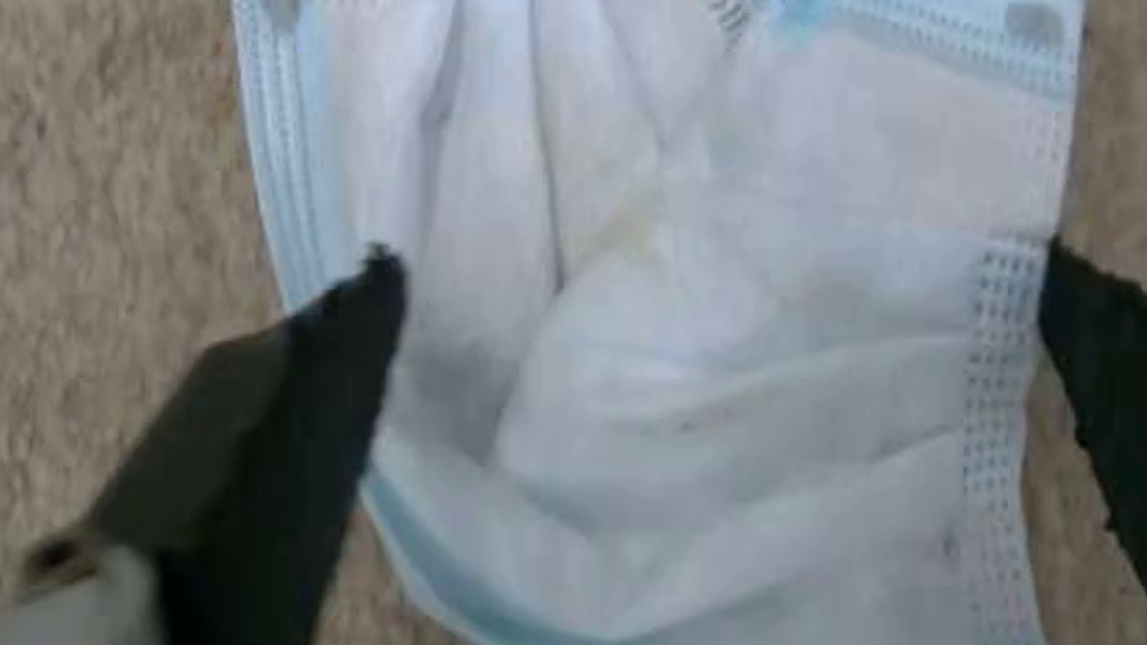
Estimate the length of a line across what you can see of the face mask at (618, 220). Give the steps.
Real size: about 11.4 cm
Edges: (265, 212), (1051, 230)
Size in the image = sqrt((1051 - 265)^2 + (230 - 212)^2) = 786 px
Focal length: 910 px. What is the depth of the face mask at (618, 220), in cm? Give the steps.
Distance = focal length * real size / size in the image = 910 * 11.4 / 786 = 13.2 cm
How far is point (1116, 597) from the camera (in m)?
0.12
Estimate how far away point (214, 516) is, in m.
0.08
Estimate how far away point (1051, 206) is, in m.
0.12
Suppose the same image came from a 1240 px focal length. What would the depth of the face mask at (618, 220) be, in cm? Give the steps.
Distance = focal length * real size / size in the image = 1240 * 11.4 / 786 = 18.0 cm
